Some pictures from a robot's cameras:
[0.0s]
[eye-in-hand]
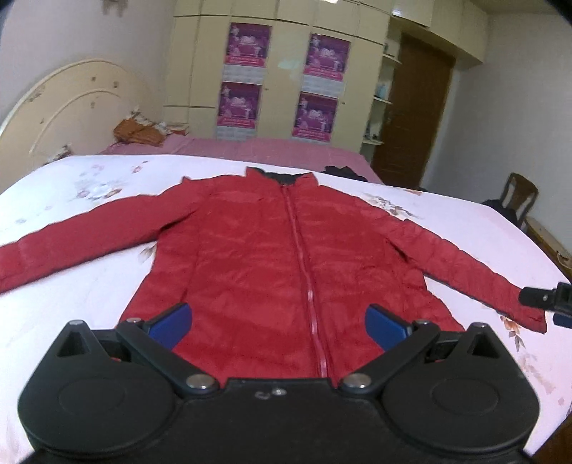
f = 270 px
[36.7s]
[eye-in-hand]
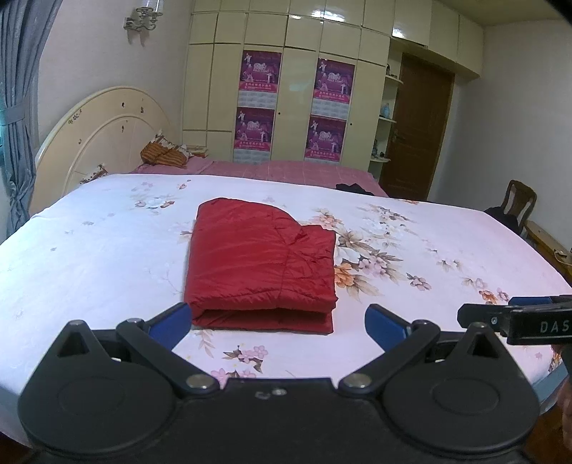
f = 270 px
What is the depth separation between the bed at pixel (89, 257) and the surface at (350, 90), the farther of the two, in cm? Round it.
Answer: 203cm.
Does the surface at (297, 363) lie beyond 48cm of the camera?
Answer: No.
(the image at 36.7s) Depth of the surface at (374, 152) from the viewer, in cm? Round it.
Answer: 304cm.
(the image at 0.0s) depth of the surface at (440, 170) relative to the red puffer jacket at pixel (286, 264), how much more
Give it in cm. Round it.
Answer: 261cm.
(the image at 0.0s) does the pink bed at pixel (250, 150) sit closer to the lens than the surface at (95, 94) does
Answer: No.
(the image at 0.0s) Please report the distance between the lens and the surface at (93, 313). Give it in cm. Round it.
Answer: 25cm.
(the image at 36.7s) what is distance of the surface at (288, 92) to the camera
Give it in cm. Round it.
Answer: 242cm.
